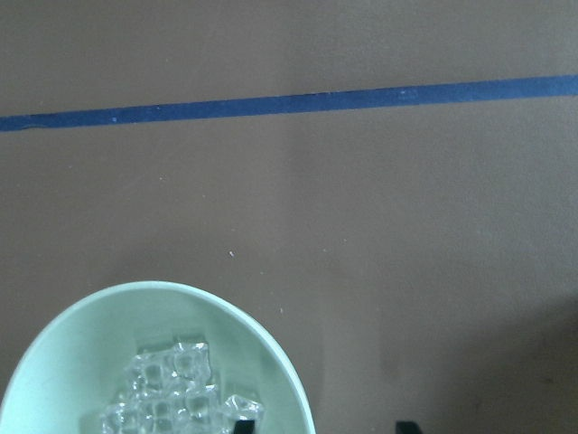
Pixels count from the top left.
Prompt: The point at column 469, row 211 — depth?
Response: about 8.2 inches

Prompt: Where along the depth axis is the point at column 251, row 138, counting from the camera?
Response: about 9.0 inches

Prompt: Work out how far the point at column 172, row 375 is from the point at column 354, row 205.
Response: about 5.0 inches

